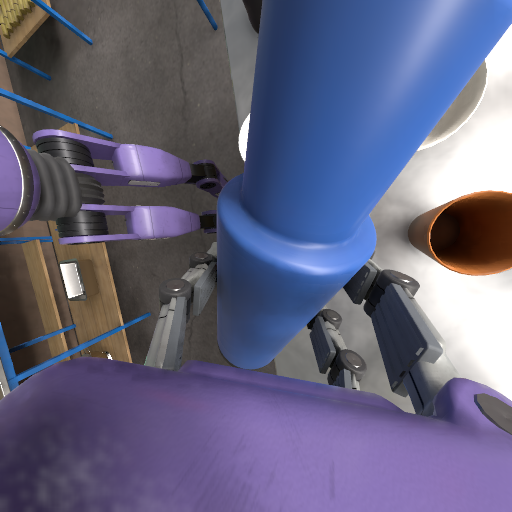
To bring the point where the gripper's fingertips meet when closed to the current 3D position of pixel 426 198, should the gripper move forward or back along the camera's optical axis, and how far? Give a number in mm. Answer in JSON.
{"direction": "forward", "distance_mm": 74}

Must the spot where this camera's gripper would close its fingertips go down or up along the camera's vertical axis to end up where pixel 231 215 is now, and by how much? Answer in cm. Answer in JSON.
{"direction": "up", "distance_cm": 2.9}

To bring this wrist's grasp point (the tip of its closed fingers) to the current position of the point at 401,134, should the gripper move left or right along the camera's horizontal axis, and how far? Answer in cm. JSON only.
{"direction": "right", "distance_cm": 2.3}

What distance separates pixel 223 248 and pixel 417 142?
0.071 metres

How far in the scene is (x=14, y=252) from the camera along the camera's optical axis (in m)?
1.888

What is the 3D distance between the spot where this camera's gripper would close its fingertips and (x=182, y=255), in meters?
1.482

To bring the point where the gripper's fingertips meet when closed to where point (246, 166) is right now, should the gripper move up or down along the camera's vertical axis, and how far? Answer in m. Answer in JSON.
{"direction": "up", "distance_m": 0.046}

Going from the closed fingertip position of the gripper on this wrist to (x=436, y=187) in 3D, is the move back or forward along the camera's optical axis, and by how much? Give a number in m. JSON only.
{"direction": "forward", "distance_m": 0.070}

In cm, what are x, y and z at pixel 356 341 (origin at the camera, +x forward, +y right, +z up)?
(27.1, 14.2, -12.1)

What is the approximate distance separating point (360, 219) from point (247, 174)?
0.043 m

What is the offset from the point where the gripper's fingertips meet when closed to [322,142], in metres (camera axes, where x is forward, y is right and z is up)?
(-0.100, 0.005, 0.040)

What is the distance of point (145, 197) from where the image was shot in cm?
155.7

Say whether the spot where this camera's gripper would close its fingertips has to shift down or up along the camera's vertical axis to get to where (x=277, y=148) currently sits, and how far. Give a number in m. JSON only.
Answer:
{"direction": "up", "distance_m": 0.043}

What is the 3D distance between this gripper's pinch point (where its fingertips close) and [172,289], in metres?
0.075

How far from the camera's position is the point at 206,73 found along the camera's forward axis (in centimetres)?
122.3

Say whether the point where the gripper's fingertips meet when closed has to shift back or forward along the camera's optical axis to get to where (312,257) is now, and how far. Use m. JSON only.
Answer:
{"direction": "back", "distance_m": 0.077}

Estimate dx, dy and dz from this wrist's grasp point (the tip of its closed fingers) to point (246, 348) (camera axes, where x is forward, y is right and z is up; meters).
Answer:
(0.000, -0.018, -0.058)

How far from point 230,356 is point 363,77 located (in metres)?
0.204

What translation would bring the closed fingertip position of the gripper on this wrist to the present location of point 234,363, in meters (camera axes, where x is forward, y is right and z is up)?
(0.050, -0.033, -0.097)

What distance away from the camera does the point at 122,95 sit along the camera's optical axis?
1.491 metres
